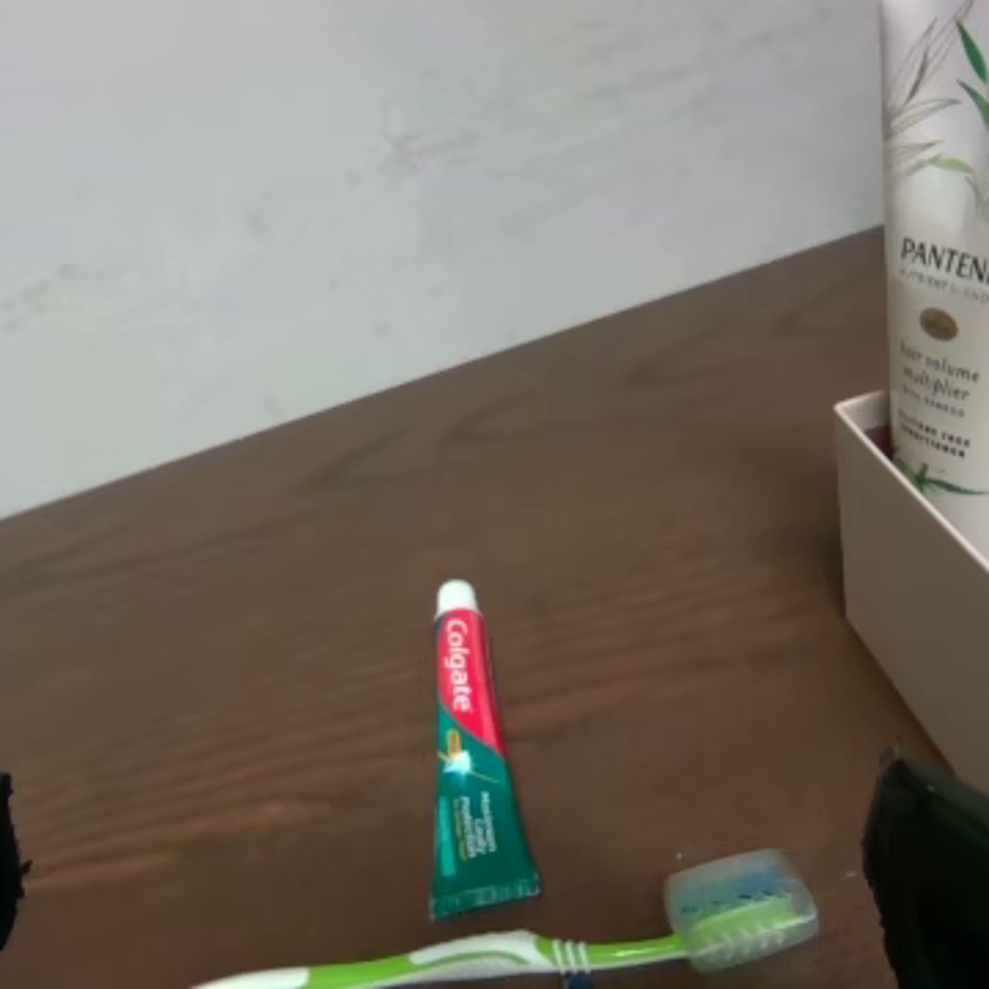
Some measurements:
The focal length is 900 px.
Question: To get my fingers lined up with the toothbrush near (737, 896), which way and how far do I move sideways? A rough figure will do.
Answer: 3 inches right

Question: What about the toothpaste tube near (487, 874), within 3 inches of the jaw tips? (Y/N)
Answer: N

Question: remaining TCP advance to the toothbrush near (737, 896)? A rough figure will do.
Answer: about 4 inches

Question: My hand camera: how far up or down to the toothbrush near (737, 896) from my aim? A rough figure will do.
Answer: 5 inches down

